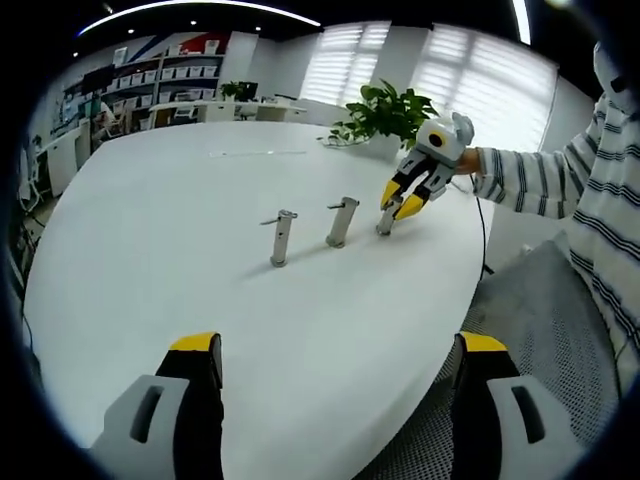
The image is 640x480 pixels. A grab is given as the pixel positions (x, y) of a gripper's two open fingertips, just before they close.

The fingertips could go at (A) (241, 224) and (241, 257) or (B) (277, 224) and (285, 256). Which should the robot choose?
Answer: B

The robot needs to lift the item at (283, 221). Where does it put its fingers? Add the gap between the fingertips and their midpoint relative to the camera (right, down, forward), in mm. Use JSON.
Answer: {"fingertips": [[272, 226], [287, 253]], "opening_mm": 44, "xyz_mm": [-54, -5, 207]}

